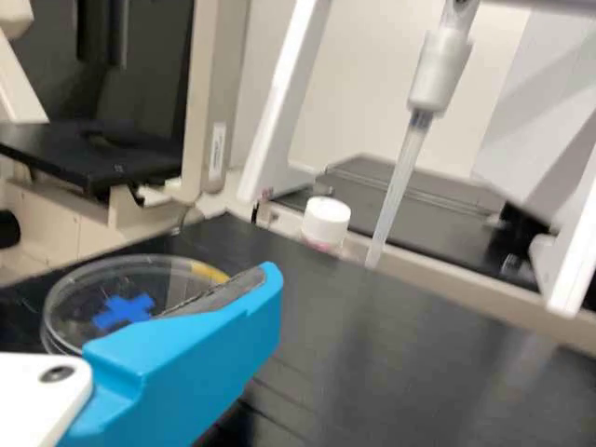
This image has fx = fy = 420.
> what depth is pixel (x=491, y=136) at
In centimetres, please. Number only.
59.9
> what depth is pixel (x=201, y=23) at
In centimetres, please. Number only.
34.1
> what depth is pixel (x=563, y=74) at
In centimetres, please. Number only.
42.9
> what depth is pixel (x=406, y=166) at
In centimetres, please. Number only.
36.7
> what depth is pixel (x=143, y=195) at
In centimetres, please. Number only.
42.5
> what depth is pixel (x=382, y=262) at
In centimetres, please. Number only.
39.8
